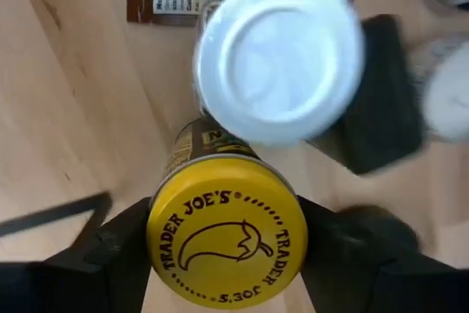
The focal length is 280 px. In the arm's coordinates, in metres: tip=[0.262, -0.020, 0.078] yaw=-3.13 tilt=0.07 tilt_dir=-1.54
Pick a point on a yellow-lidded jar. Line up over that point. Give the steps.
Yellow-lidded jar: at (226, 241)
Spot straight below the gripper: (221, 207)
Offset right in the picture ≈ -0.001 m
Offset up in the picture ≈ 0.006 m (as if seen from straight overhead; perspective puts the point's pixel below the landing spot)
Picture right, in the arm's axes = (cos(yaw), sin(yaw)) = (cos(-3.13), sin(-3.13)) = (-1.000, -0.012)
Picture up, in the arm's axes = (-sin(yaw), cos(yaw)) = (0.012, -1.000)
Move = offset right × picture right + offset up × picture up = -0.001 × (-1.000, -0.012) + 0.006 × (0.012, -1.000) = (0.001, -0.006) m
Goal = tip + move = (0.262, -0.020) + (0.001, -0.006) = (0.263, -0.026) m
Distance to move = √(0.001² + (-0.006)²) = 0.006 m
Lined up before moving (within 0.02 m)? 0.006 < 0.02, so yes
